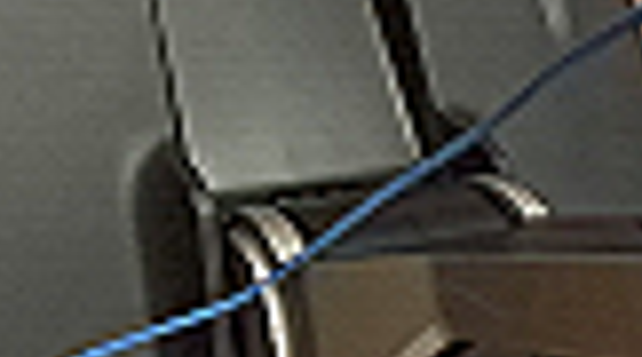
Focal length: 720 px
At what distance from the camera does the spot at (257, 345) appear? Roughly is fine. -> 36 centimetres.
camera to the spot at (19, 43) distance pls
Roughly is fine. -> 40 centimetres.
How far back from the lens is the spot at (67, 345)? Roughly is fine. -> 38 centimetres.
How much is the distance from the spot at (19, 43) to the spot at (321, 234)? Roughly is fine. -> 21 centimetres.
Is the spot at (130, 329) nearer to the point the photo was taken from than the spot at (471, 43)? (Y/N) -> Y.
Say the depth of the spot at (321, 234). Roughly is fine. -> 38 centimetres.
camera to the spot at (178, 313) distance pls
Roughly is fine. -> 40 centimetres.
